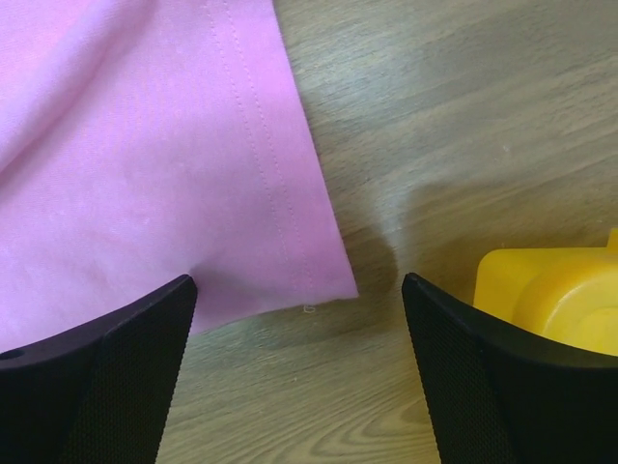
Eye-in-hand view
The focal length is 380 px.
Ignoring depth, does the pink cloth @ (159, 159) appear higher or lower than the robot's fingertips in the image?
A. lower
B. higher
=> B
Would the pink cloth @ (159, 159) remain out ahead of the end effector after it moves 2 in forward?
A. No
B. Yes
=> A
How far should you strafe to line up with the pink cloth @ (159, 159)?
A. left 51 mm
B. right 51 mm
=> A
